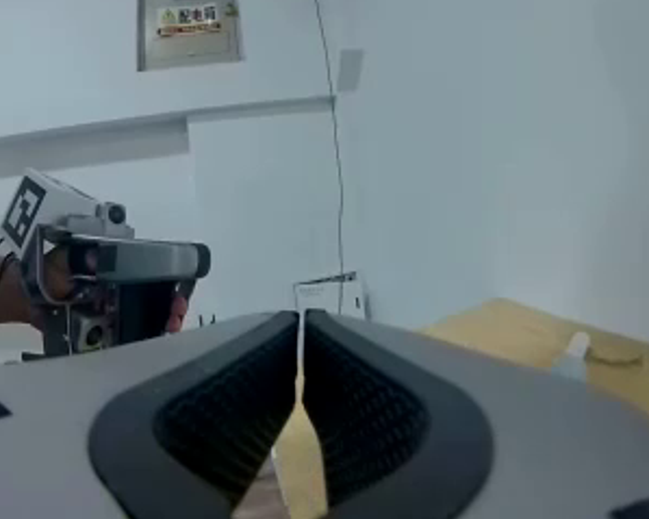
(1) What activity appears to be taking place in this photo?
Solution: Operating hand-held grippers
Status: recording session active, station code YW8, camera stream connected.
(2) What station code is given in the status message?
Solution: The station code given is YW8.
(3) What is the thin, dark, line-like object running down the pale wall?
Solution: It appears to be a cable.
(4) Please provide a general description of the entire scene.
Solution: The view looks out past a pair of dark, textured gripper fingers towards the pale walls of a room. On the left, a hand holds a device bearing a black-and-white square marker, and on the right there is a tan surface with a whitish object on it. A thin cable runs down the wall, and a panel with a sign is set high on the wall.
(5) If I'm looking through this camera, how far away is the point located at (574, 350)? Report lengths in cm.
Solution: ~47.5 centimeters
(6) Which of the spot at pixel (146, 35) and the spot at pixel (502, 168) is at the greater distance from the camera?
Solution: the spot at pixel (146, 35)
